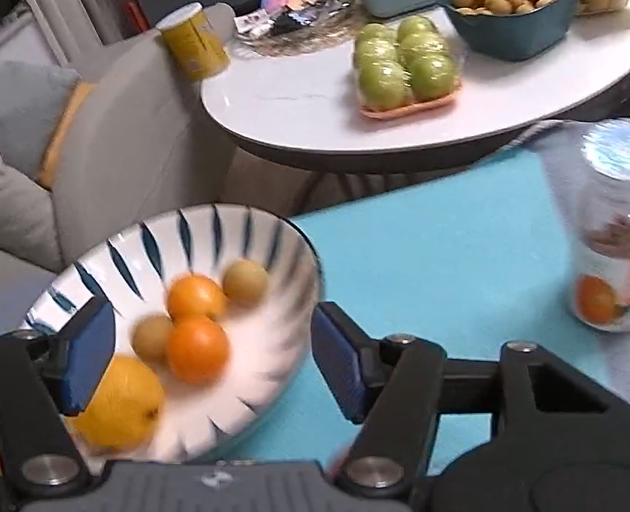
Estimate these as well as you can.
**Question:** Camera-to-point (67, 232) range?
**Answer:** around 26.3 in

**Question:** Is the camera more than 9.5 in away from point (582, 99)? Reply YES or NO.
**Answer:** YES

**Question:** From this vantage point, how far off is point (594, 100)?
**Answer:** around 21.6 in

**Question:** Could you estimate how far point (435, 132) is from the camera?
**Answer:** around 22.7 in

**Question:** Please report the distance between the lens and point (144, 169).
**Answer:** around 31.9 in

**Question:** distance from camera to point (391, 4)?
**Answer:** around 32.5 in

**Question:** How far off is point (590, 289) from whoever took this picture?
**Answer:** around 8.6 in

